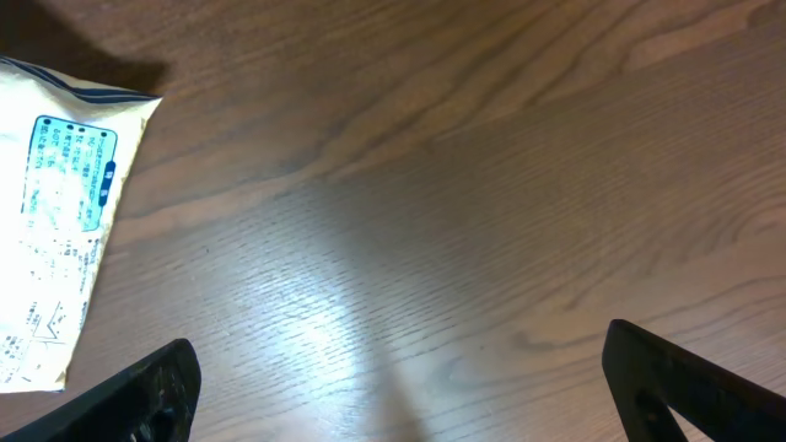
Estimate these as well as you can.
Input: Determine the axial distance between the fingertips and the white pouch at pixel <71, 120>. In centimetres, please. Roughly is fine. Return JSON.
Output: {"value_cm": 12}
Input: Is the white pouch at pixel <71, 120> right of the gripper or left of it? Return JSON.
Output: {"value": "left"}
